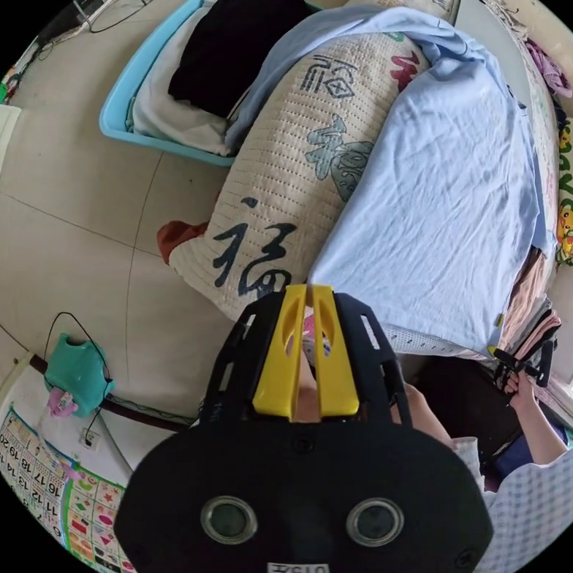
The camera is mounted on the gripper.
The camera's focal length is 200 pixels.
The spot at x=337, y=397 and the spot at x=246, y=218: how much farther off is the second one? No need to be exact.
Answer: 183 millimetres.
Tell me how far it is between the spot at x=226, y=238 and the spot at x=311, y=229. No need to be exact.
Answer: It comes to 111 millimetres.
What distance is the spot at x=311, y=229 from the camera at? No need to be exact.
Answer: That's 246 millimetres.
